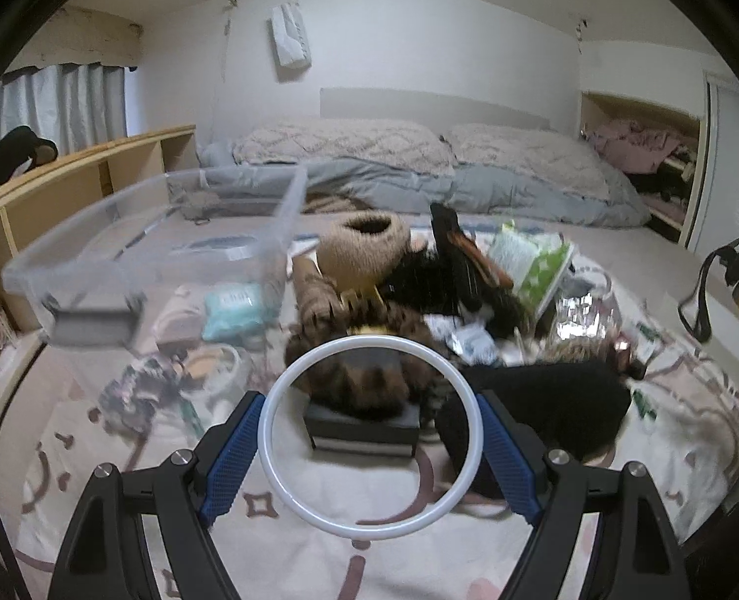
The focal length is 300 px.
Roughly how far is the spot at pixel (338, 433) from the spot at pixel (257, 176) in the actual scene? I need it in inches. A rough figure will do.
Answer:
16
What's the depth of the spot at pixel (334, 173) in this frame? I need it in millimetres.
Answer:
798
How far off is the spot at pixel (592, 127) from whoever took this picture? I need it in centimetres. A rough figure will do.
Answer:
115
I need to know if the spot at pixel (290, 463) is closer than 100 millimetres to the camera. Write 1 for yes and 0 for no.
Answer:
0
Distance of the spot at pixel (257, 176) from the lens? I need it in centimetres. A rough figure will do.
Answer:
44
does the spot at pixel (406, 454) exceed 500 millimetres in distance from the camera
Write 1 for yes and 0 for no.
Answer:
0
